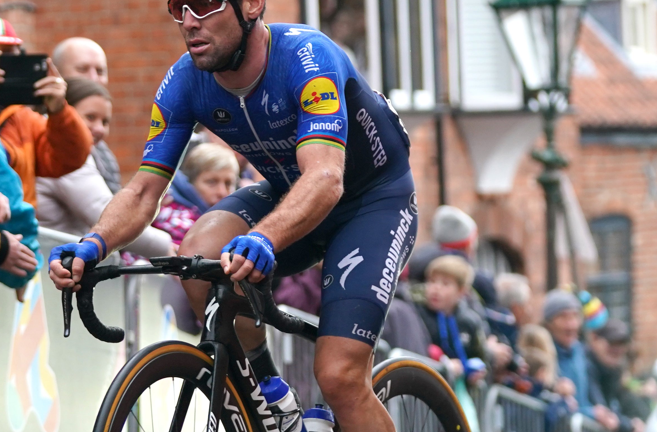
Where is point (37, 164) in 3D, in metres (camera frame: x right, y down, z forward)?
(-1.21, -0.21, 8.49)

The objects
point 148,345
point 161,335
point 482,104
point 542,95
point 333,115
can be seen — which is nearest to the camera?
point 333,115

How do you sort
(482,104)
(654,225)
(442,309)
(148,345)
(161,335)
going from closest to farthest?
(148,345), (161,335), (442,309), (482,104), (654,225)

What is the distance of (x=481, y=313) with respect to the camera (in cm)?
1340

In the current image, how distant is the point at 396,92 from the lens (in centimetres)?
2469

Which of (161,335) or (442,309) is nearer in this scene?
(161,335)

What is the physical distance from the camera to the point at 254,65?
19.0 ft

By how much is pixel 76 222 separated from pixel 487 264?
70.7ft

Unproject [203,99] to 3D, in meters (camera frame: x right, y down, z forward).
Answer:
(-0.36, -0.34, 5.88)

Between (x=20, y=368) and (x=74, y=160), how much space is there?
0.93 metres

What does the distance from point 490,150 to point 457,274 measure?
1533 centimetres

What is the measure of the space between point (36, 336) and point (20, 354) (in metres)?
0.15

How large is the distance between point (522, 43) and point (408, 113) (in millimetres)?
5920

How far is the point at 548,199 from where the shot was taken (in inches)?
743

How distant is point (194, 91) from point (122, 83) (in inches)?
556

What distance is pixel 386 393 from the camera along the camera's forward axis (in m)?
6.34

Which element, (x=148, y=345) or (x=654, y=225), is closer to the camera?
(x=148, y=345)

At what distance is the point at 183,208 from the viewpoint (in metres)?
9.62

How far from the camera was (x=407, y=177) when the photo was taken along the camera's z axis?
6.19m

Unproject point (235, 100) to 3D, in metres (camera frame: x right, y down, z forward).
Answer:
(-0.27, -0.33, 5.85)

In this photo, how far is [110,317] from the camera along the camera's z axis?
29.2 feet

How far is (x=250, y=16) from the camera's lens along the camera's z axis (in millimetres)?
5710
